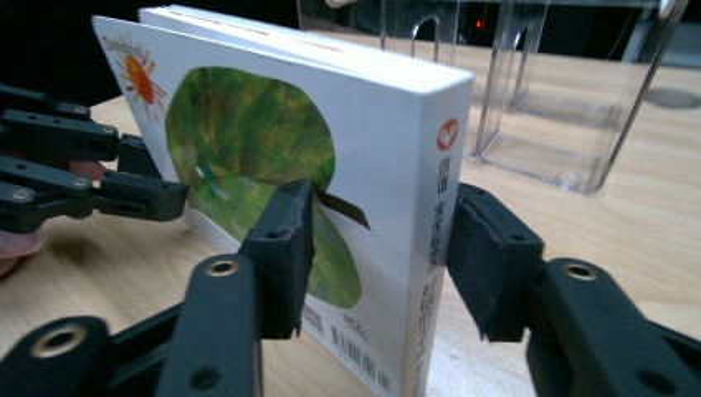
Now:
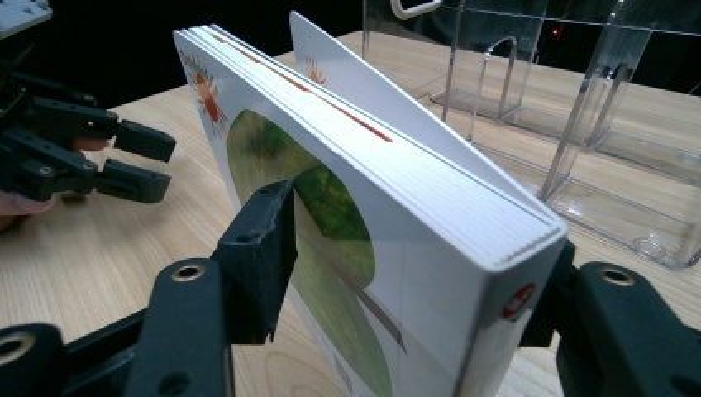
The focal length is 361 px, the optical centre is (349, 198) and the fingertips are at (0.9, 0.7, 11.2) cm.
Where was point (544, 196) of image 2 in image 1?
[478, 151]
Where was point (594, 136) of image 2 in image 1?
[515, 99]
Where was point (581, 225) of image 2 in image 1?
[513, 171]
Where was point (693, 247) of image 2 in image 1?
[599, 174]
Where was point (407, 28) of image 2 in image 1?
[341, 25]
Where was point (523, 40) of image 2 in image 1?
[444, 21]
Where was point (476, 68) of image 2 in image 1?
[407, 50]
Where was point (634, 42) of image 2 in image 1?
[533, 15]
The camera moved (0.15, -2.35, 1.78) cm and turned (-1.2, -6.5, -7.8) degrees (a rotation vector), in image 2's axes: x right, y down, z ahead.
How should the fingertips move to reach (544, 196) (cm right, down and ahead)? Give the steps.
In image 1: (478, 151)
Lens distortion: small
Corrected for the turn = (478, 151) rotated by (1.2, 6.5, 7.8) degrees = (533, 163)
Parallax in y = 163 - 196 = -33 px
Pixels from centre = 163 - 198 = -35 px
Depth = (focal length * move down - pixels from centre * move ahead) / parallax = (361 * (-2.35) - (-35) * 1.78) / (-33) = (-848.35 - (-62.3)) / (-33) = -786.05 / (-33) = 23.8 cm
Right of the camera = (x - centre x) * depth / focal length = (544 - 349) * 23.8 / 361 = 12.9 cm
Down from the camera = (y - centre y) * depth / focal length = (196 - 198) * 23.8 / 361 = -0.1 cm
Offset = (right, down, depth) - fingertips = (12.9, -0.1, 23.8) - (0.9, 0.7, 11.2) = (12.0, -0.8, 12.6) cm
Between the fingers? no
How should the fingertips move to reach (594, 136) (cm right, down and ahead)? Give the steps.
In image 1: (515, 99)
Lens distortion: small
Corrected for the turn = (515, 99) rotated by (1.2, 6.5, 7.8) degrees = (582, 112)
Parallax in y = 112 - 136 = -24 px
Pixels from centre = 112 - 198 = -86 px
Depth = (focal length * move down - pixels from centre * move ahead) / parallax = (361 * (-2.35) - (-86) * 1.78) / (-24) = (-848.35 - (-153.08)) / (-24) = -695.27 / (-24) = 29.0 cm
Right of the camera ≈ 19.9 cm
Down from the camera ≈ -5.0 cm
Offset = (right, down, depth) - fingertips = (19.9, -5.0, 29.0) - (0.9, 0.7, 11.2) = (19.0, -5.7, 17.8) cm
Between the fingers? no
